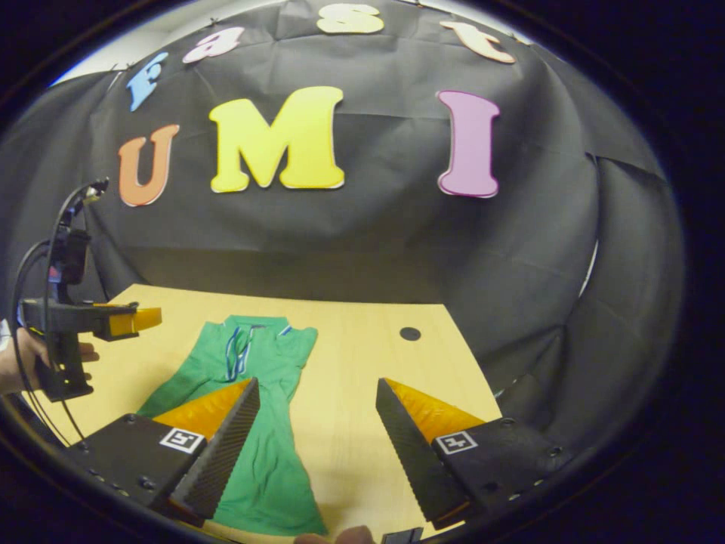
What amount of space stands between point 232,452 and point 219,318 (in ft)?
1.832

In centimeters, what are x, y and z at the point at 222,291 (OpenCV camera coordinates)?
(-42.0, 6.5, 64.1)

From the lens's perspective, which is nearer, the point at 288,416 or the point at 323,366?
the point at 288,416

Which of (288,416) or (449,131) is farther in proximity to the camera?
(449,131)

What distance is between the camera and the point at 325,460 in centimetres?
24.2

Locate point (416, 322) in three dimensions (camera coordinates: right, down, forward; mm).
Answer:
(145, 147, 612)

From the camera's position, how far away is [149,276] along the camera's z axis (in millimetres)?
598

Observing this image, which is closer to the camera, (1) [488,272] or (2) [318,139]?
(2) [318,139]

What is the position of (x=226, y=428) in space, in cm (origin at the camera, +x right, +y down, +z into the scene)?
(-5.5, 7.9, 7.2)

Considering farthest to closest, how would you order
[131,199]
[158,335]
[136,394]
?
1. [131,199]
2. [158,335]
3. [136,394]

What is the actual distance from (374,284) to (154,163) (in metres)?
0.775

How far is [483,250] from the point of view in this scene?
0.572 m

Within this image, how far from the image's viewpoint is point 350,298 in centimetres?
67.5

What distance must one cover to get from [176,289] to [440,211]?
83.0 cm

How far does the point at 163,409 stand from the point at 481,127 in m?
0.899

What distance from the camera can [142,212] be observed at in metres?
0.488

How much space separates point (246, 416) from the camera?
10.0 centimetres

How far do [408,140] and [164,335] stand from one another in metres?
0.765

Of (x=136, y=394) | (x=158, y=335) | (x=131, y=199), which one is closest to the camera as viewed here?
(x=136, y=394)

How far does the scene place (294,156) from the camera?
0.464 meters

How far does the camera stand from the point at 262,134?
438mm

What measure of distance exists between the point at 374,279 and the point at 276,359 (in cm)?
33.8

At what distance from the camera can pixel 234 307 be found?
1.934 ft
